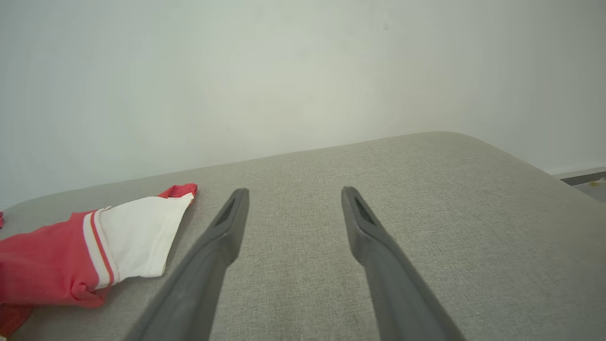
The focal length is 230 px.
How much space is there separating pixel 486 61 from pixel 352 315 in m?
0.652

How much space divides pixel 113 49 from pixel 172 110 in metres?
0.171

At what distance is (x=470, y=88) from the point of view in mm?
547

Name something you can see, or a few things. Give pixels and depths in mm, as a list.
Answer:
- garment [95, 251]: 212 mm

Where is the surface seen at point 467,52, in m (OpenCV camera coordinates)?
(0.372, -0.312, 0.512)

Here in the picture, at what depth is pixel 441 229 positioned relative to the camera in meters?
0.227

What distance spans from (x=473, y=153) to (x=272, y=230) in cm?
33.2

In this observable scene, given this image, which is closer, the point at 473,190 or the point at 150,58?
the point at 473,190

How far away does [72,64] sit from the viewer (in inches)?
19.68

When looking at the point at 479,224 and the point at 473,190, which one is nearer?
the point at 479,224

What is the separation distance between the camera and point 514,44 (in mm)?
503

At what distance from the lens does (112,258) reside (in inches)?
8.41

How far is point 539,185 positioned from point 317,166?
11.19 inches

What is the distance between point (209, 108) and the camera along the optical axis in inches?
21.92

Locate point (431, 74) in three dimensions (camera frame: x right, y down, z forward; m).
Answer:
(0.295, -0.270, 0.533)

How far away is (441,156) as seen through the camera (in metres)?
0.352

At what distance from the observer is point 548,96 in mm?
556

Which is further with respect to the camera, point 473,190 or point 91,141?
point 91,141
